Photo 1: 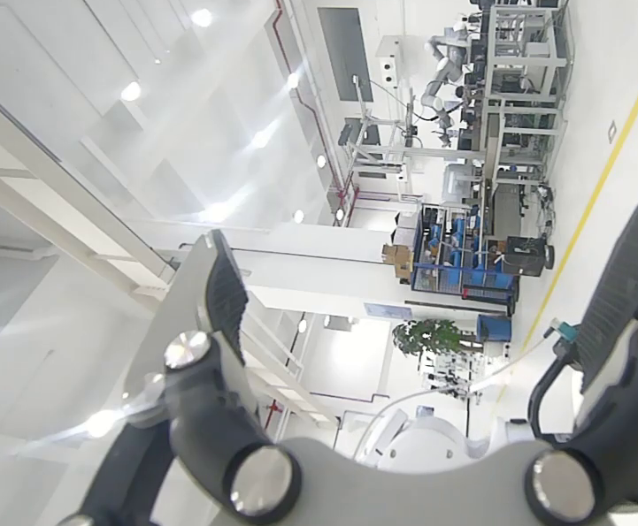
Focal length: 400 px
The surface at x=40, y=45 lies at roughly 13.8 feet from the camera.
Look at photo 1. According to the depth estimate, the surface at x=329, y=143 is 28.0 feet from the camera.
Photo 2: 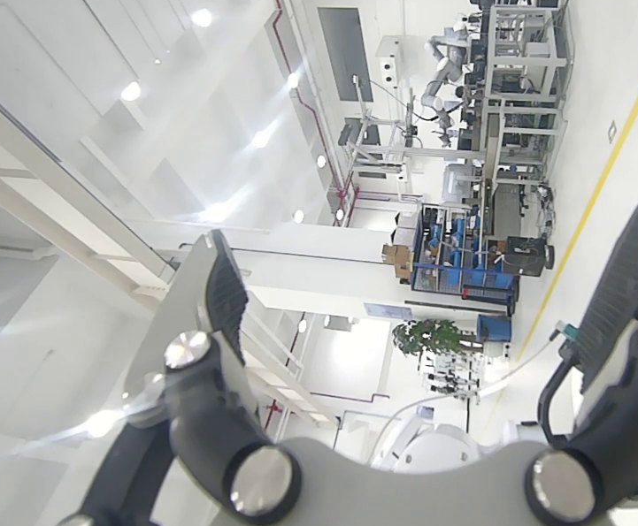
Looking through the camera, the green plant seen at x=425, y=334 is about 19.9 feet away.
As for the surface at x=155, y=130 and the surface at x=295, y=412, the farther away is the surface at x=295, y=412.
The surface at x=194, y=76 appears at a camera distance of 18.7 feet.
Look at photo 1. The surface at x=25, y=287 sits 19.5 feet from the camera.
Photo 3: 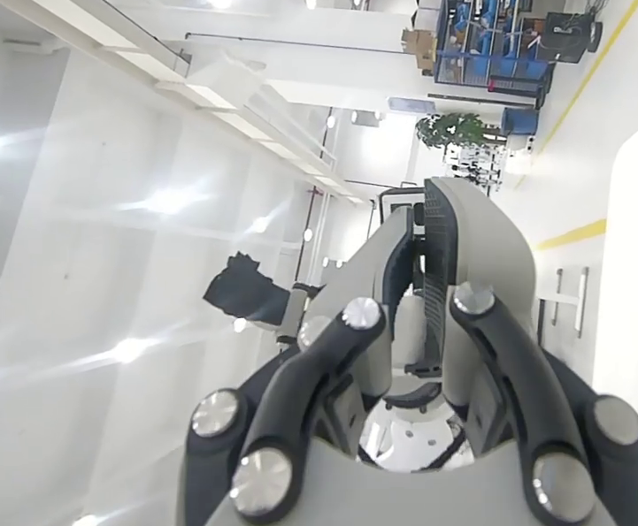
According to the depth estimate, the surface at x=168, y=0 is 17.5 feet from the camera.
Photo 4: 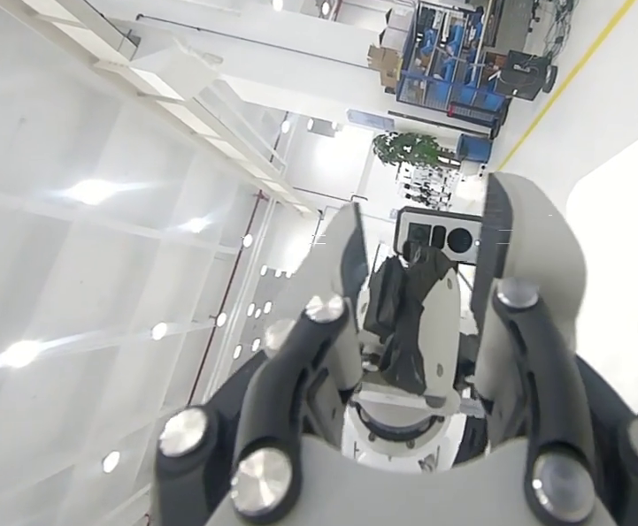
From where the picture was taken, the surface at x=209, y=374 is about 27.1 feet away.
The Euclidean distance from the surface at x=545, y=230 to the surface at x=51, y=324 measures 21.7 feet.
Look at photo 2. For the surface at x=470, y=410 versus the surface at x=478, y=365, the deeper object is the surface at x=470, y=410.
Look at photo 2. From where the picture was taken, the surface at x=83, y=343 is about 20.9 feet away.
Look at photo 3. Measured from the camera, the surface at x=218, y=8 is 18.4 feet away.
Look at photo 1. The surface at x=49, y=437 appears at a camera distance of 20.4 feet.
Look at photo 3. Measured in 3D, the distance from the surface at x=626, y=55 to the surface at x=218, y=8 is 17.9 feet.
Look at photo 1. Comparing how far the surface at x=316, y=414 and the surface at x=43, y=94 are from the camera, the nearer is the surface at x=43, y=94.
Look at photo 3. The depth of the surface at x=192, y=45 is 18.5 feet.
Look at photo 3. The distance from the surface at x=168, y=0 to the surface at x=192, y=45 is 1.9 feet.
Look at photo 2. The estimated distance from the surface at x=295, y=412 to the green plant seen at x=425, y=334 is 15.0 feet.
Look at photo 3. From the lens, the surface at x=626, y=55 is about 6.6 feet away.
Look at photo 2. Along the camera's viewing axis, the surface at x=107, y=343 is 21.6 feet out.
